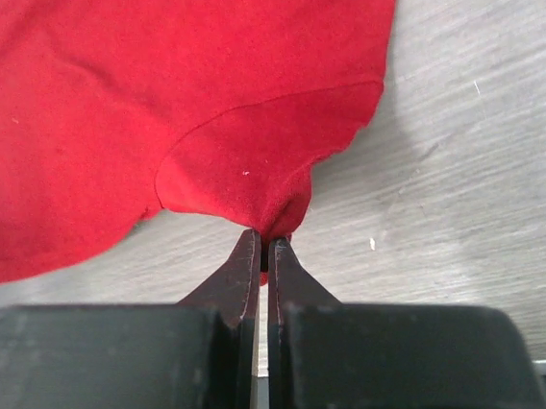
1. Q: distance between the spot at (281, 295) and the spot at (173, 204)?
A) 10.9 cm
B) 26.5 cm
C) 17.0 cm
B
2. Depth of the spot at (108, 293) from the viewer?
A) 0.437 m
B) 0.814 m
A
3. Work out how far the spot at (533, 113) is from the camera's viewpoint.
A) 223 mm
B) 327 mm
A
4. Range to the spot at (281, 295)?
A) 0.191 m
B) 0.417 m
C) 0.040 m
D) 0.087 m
D
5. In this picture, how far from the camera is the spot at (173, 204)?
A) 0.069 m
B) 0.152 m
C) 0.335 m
C
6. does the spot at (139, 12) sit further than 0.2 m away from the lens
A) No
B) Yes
B
